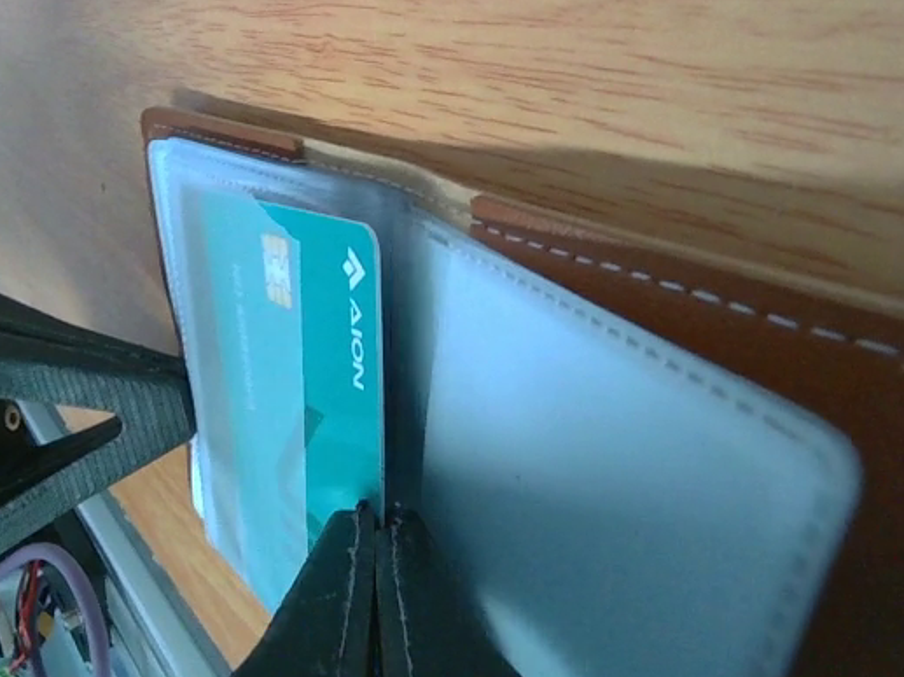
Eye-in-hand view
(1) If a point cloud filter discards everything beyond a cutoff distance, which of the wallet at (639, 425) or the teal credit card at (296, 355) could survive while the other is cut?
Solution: the wallet
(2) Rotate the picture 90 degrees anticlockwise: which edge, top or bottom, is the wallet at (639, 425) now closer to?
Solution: top
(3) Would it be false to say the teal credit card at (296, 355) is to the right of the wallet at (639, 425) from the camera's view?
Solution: yes
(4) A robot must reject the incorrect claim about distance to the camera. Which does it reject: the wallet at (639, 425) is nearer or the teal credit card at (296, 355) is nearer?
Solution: the teal credit card is nearer
